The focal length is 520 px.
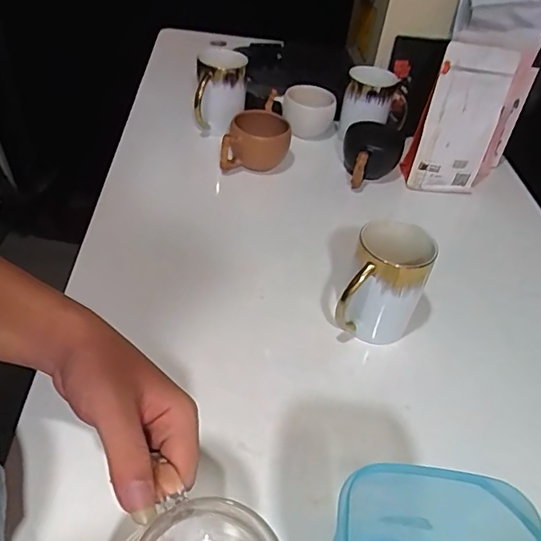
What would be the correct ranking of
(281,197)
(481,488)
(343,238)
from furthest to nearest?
(281,197)
(343,238)
(481,488)

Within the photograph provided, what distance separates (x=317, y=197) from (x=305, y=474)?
15.92 inches

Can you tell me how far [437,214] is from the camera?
2.425 feet

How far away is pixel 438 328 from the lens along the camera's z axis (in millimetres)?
711

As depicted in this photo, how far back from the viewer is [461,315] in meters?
0.701

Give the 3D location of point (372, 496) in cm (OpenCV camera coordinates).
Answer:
(5.4, 11.9, 27.3)

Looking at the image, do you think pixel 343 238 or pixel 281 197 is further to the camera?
pixel 281 197

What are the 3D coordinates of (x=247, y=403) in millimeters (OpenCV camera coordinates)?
(-20, 116, 458)

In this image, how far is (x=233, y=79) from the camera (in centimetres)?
74.9

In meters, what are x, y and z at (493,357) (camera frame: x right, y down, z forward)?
(0.287, 0.112, 0.665)

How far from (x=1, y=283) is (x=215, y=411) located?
0.201 meters

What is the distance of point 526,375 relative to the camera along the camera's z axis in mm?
635

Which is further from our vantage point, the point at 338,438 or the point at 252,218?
the point at 252,218

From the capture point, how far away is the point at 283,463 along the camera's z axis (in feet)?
1.369

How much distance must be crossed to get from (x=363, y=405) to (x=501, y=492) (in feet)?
0.702

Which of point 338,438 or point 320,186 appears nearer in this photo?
point 338,438

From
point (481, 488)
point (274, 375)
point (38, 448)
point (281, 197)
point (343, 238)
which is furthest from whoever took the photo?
point (281, 197)

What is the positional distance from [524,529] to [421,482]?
5.2 cm

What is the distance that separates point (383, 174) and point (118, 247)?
377 mm

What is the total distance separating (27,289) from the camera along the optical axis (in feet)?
1.095

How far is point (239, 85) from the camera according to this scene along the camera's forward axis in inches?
29.90

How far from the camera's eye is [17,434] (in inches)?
16.02

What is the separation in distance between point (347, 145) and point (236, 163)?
162mm
